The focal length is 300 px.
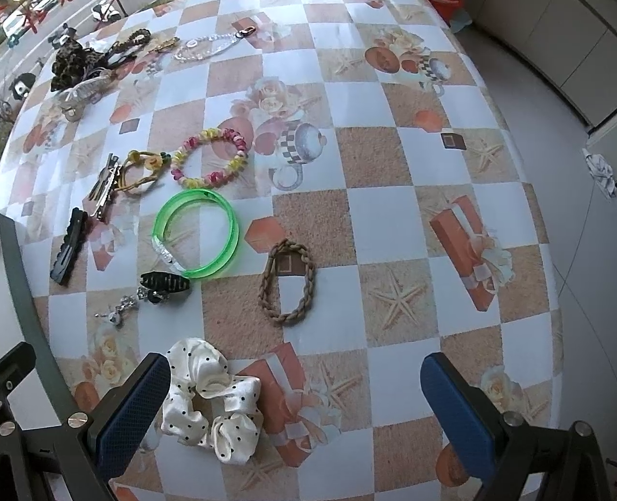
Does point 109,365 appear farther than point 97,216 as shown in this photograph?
No

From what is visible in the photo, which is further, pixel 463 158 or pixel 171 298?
pixel 463 158

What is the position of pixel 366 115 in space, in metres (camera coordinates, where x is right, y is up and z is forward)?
(0.059, 0.136, 0.274)

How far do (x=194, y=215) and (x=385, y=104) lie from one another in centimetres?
22.1

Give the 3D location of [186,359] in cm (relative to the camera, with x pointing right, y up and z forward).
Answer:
(-9.4, -8.4, 20.6)

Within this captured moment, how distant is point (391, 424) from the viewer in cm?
20.3

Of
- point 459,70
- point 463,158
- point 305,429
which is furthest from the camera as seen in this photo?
point 459,70

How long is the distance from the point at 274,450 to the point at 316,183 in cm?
22.7

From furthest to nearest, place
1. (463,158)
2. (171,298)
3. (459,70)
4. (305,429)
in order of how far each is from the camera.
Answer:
(459,70) → (463,158) → (171,298) → (305,429)

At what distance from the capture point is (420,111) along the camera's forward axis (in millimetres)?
276

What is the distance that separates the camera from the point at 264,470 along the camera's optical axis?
7.58 inches

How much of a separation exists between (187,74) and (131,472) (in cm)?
44.2

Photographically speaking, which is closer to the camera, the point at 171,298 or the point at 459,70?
the point at 171,298

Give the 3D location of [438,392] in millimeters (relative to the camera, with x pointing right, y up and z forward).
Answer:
(48, -50, 91)

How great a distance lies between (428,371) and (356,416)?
13.3 centimetres

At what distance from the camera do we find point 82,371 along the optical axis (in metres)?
0.209

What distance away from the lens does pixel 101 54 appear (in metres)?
0.298

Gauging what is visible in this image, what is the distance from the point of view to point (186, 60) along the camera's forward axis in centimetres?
30.2

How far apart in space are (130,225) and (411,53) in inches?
14.94

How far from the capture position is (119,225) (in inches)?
9.67

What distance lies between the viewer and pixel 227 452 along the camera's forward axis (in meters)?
0.158

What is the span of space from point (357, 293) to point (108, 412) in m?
0.195

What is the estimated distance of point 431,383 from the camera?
9.8 centimetres
